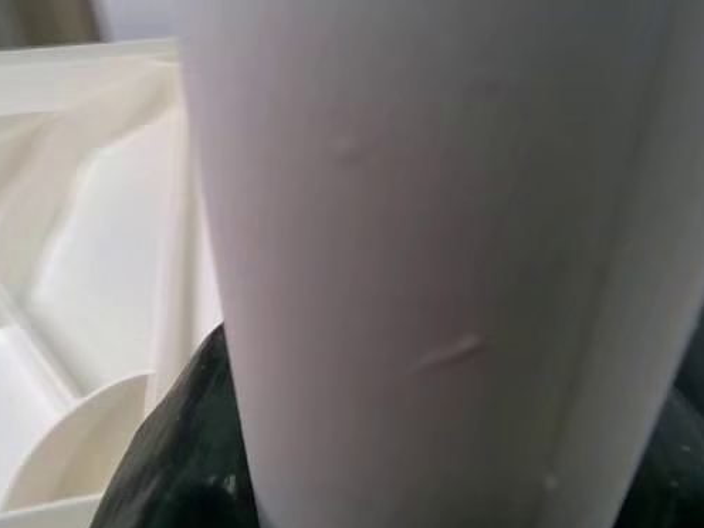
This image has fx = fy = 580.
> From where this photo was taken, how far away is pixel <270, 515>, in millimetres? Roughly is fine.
61
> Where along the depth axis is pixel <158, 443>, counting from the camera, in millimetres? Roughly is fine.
63
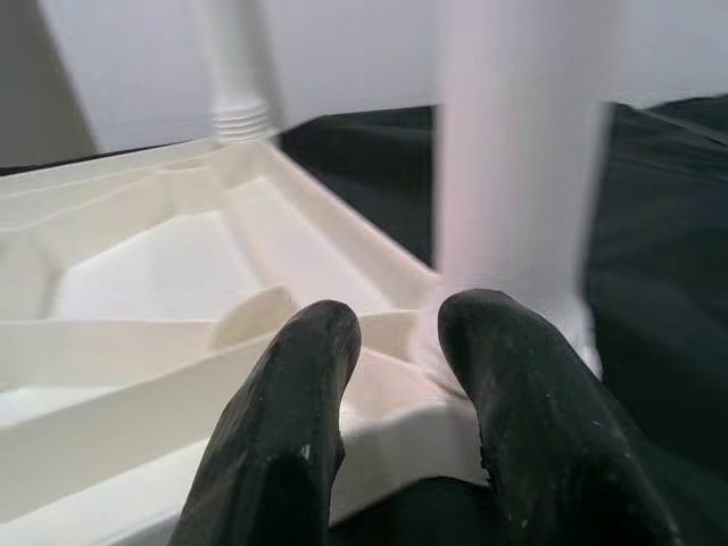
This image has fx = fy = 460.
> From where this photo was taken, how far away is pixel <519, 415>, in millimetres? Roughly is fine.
65
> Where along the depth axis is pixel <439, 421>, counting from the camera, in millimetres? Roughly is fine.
108
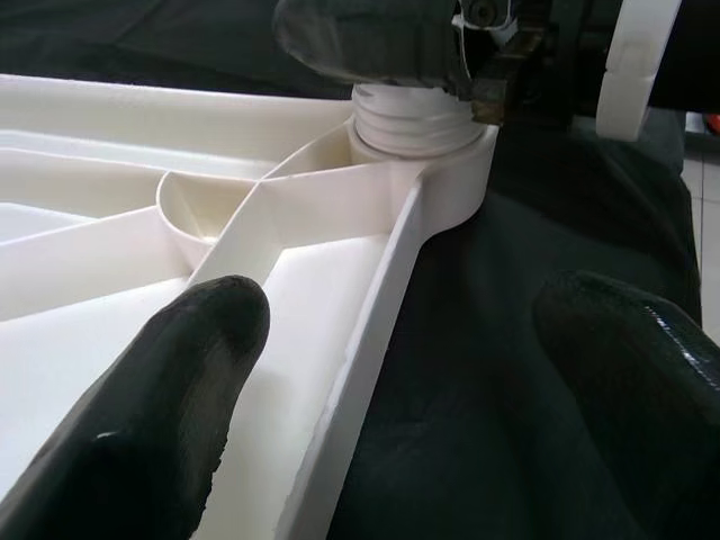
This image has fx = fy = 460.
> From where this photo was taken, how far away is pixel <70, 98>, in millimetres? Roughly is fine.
186
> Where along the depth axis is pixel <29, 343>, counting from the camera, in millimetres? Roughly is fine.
141
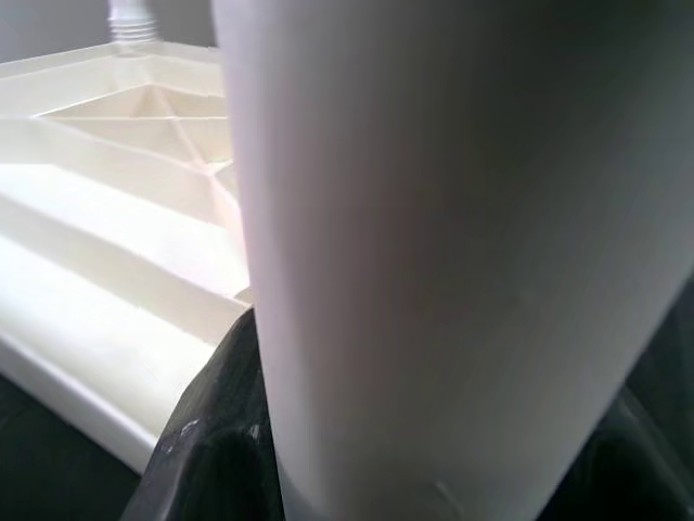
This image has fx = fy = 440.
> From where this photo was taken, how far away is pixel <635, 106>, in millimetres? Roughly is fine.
40
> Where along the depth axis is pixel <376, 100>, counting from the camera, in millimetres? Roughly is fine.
43
